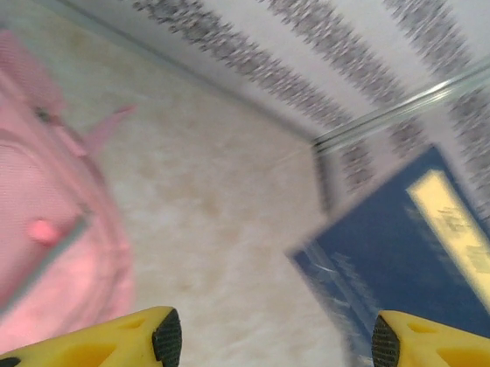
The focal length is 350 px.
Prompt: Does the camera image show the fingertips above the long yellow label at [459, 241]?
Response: No.

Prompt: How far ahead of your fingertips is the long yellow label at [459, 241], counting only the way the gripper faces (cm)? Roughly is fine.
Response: Around 10 cm forward.

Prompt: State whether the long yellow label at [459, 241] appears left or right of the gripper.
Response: For the long yellow label at [459, 241], it's right.

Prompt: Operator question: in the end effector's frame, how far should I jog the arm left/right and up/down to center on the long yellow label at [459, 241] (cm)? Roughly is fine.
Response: It's 11 cm right and 4 cm down.

